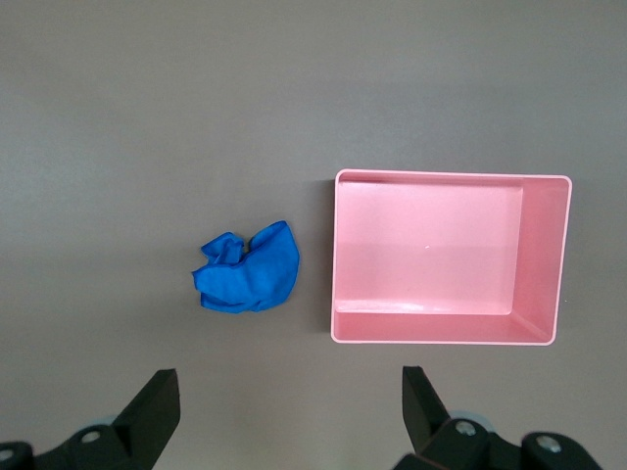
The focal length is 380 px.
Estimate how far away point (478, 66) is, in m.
0.582
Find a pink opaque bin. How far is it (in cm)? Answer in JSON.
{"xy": [447, 257], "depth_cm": 61.9}
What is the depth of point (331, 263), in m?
0.623
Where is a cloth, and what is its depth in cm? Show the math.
Position in the image: (253, 279)
Edges: (194, 281), (299, 260)
Apparent size = sqrt((299 - 194)**2 + (281 - 260)**2) = 107 px
Actual size ~ 16.9 cm
Distance = focal length * actual size / apparent size = 380 * 16.9 / 107 = 60.0 cm
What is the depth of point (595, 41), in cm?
58.0
